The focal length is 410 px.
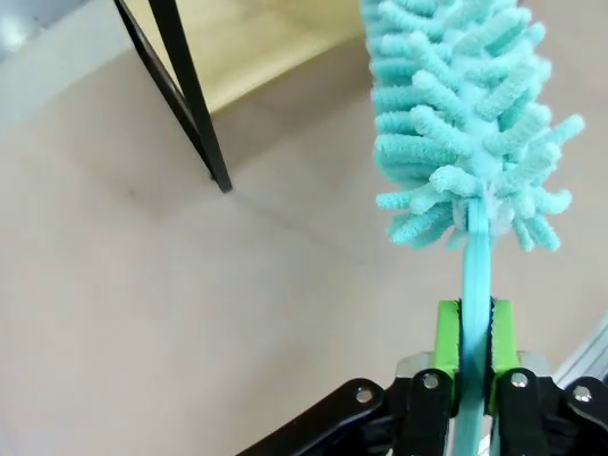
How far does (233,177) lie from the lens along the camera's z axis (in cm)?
41.1

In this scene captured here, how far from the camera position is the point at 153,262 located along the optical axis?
364 millimetres

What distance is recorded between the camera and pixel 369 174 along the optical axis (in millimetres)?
466

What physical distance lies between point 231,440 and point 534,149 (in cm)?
34.4

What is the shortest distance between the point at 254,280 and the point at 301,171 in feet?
0.42

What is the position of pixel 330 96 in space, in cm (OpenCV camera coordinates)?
(3.2, -15.9, 47.8)

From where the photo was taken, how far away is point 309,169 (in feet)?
1.45

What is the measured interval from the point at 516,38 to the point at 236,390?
0.35 metres

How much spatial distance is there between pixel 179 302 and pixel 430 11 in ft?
1.03

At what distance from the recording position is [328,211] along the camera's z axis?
43.6cm

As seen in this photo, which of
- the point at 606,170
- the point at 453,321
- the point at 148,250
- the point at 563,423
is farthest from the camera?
the point at 606,170

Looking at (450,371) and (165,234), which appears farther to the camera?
(165,234)

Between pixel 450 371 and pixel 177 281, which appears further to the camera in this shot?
pixel 177 281

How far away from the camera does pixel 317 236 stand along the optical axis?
1.392 ft

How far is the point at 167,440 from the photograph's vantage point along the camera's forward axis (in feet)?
1.06

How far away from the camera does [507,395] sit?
9.4 cm

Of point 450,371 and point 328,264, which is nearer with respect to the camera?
point 450,371

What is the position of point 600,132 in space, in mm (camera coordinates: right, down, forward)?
(526, -171, 581)

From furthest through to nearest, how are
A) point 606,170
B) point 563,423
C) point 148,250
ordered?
point 606,170, point 148,250, point 563,423

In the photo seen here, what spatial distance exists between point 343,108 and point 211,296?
0.885ft

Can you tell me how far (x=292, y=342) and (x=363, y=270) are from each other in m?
0.11

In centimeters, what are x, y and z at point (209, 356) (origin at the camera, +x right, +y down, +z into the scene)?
(-8.7, 11.9, 35.8)

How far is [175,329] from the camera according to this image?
13.97 inches
